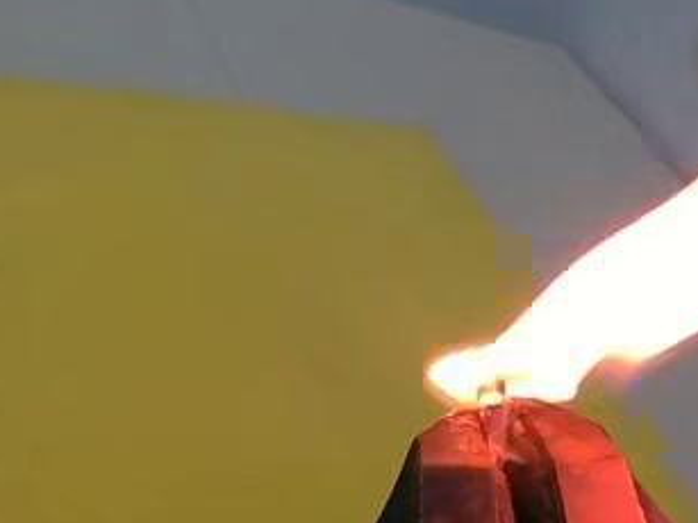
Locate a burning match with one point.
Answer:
[492,389]

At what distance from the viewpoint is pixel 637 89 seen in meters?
0.795

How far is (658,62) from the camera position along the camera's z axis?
2.557 ft

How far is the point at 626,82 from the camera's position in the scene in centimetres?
80.5

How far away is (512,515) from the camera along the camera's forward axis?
7.4 centimetres

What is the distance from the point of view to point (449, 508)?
0.070m
